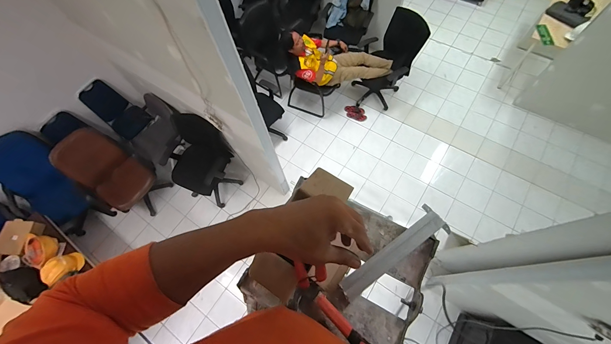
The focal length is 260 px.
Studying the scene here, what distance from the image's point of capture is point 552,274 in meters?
1.265

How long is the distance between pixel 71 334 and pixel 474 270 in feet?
6.987

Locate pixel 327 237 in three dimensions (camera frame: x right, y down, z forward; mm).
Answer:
(25, 74, 300)

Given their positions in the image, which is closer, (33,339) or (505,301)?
(33,339)

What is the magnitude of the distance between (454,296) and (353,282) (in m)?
2.123

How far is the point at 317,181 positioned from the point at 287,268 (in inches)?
5.95

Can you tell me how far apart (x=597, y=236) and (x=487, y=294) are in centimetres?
97.0

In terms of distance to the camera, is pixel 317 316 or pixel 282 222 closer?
pixel 282 222

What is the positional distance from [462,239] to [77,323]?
283.7 centimetres

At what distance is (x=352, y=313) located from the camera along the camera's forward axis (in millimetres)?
444

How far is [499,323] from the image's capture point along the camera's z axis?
6.134 feet

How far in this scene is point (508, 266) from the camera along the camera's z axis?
4.947 ft

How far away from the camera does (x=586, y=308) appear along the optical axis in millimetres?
1253

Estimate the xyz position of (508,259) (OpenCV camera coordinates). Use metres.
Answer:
(1.148, 0.497, 1.488)

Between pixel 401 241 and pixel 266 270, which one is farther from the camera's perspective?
pixel 401 241

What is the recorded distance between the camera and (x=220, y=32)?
123.8 centimetres

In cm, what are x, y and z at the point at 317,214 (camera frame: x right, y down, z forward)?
(1.4, 4.9, 30.3)

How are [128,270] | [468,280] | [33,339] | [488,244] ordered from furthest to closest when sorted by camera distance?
[468,280], [488,244], [128,270], [33,339]

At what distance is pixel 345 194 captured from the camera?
0.453 meters

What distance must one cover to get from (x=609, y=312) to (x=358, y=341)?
5.027 feet

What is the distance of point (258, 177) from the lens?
2.911m

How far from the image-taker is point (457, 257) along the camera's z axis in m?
1.963

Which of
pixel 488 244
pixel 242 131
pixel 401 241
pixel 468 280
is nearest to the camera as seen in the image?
pixel 401 241
